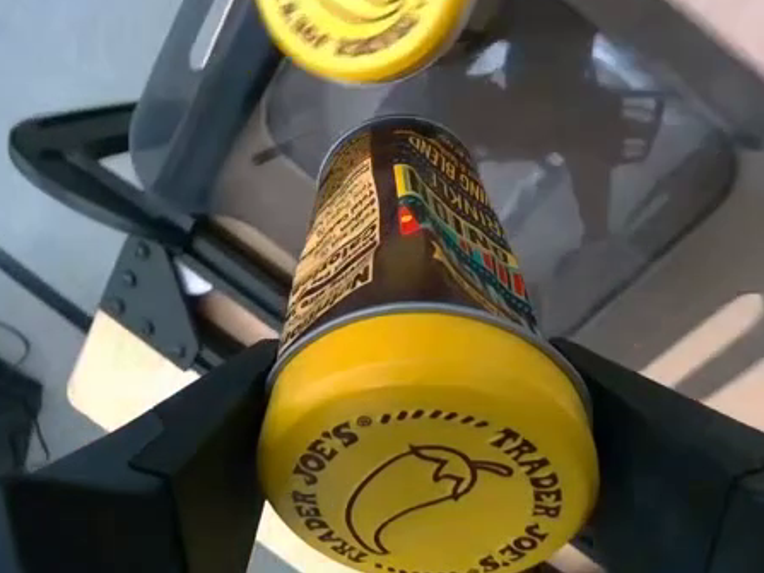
Question: To get the tool pointing straight at the chilli drawing near (370,515), which way do I go and by how much?
Answer: Left by 9mm / down by 2mm.

Question: distance camera the yellow-lidded jar near (426,450)
[A] 27mm
[B] 44mm
[C] 110mm
[D] 69mm
Answer: D

Question: Estimate the distance from the camera to the chilli drawing near (370,515).
[A] 76mm
[B] 52mm
Answer: A

